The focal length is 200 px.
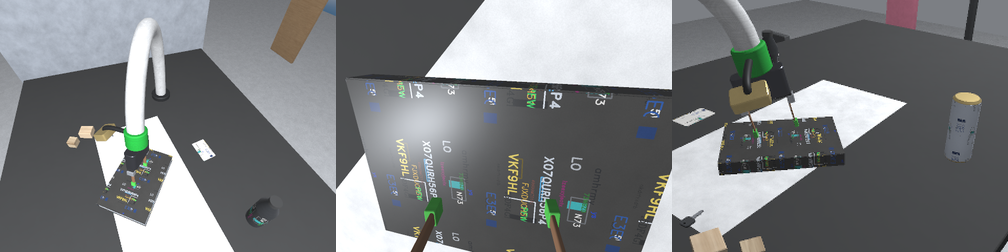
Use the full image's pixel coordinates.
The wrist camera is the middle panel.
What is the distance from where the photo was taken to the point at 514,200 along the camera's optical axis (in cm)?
16.3

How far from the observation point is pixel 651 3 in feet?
0.396

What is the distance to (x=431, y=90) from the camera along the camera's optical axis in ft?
0.482

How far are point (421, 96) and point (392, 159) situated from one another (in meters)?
0.071

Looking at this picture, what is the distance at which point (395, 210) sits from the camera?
20.4cm

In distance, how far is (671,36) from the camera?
0.124 metres

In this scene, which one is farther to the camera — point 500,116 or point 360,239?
point 360,239

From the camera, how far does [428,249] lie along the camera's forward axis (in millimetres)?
259

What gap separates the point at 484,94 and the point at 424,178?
0.099m

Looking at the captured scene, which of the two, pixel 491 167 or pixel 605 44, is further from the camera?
pixel 491 167

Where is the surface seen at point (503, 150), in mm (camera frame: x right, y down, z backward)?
(0, 18, -150)

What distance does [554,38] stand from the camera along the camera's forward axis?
14.0 centimetres

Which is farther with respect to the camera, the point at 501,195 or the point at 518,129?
the point at 501,195

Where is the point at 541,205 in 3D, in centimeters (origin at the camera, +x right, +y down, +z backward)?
(3.0, 6.3, -15.9)

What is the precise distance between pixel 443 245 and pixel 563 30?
0.875 feet

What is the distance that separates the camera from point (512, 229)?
0.175 m

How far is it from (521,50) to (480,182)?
0.355 feet
